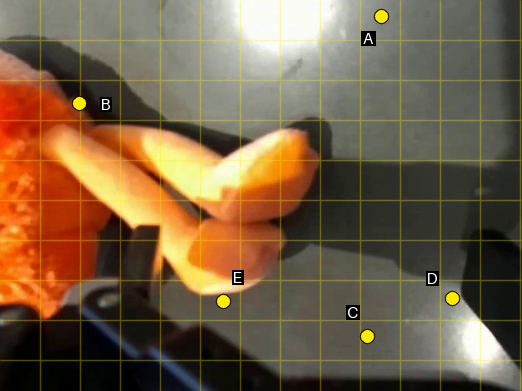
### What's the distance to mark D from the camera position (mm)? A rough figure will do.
About 182 millimeters

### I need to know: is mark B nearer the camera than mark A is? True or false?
False

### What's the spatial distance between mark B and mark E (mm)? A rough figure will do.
About 90 millimeters

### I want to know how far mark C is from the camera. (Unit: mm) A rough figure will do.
About 197 millimeters

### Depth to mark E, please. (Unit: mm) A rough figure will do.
About 212 millimeters

